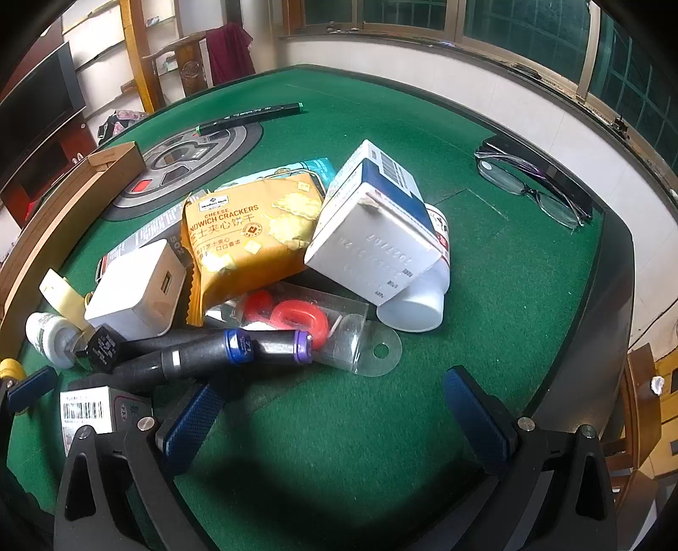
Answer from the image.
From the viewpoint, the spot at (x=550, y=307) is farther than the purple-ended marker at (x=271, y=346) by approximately 0.029 m.
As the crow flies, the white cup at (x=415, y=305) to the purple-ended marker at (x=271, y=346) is 0.062 m.
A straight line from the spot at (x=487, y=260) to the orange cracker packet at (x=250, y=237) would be 0.143 m long.
